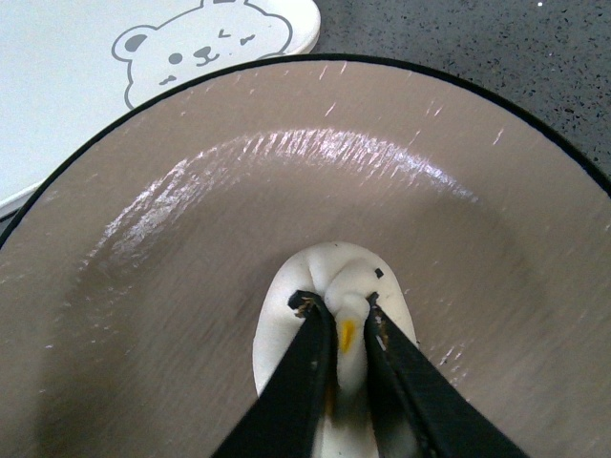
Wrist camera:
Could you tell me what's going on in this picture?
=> A dark gripper is pinching a white, pleated, bun-like item over a shiny brown round dish with a black rim. Behind it, a white board-like item with a cartoon bear drawn on it rests on a dark speckled surface.
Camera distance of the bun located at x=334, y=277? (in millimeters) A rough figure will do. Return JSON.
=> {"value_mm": 96}
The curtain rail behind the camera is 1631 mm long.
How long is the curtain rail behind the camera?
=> The curtain rail is 1631 mm long.
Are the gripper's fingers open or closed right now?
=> The gripper's fingers are closed in on something between them.
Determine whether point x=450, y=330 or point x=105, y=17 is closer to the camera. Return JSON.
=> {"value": "point x=450, y=330"}
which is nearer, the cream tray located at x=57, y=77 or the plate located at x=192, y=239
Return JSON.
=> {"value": "plate"}
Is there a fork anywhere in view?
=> No, there is no fork in view.
